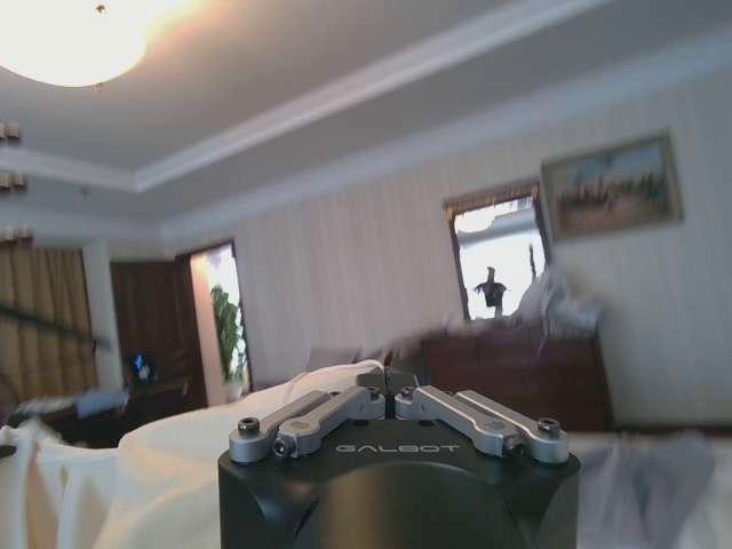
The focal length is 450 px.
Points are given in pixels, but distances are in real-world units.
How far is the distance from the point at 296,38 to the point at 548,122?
6.277 ft

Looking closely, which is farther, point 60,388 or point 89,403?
point 60,388

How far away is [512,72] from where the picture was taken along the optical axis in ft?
9.315

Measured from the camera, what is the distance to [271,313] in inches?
177.86

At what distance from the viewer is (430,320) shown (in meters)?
3.698

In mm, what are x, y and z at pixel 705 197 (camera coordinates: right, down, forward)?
(2154, -504, 2795)

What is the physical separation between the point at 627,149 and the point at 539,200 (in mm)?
634

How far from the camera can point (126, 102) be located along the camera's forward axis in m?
2.689

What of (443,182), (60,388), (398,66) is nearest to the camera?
(398,66)

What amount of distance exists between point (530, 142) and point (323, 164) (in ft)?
5.637

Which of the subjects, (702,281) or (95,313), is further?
(95,313)

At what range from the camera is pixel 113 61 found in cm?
171.4

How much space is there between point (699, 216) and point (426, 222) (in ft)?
6.015

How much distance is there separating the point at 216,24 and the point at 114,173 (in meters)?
2.100

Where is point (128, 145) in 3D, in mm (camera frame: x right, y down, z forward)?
(-1714, -968, 3272)

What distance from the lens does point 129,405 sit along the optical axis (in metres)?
3.055

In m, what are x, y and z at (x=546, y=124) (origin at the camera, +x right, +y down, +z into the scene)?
(1.335, -1.113, 3.237)

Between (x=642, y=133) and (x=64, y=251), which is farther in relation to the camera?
(x=64, y=251)

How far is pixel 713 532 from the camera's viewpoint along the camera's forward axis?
0.877 meters

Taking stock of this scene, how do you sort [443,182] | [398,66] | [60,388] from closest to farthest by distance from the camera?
[398,66] < [443,182] < [60,388]

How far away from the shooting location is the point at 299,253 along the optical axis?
432.3 centimetres

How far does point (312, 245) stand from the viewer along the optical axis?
13.927 feet

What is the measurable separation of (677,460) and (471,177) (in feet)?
8.777
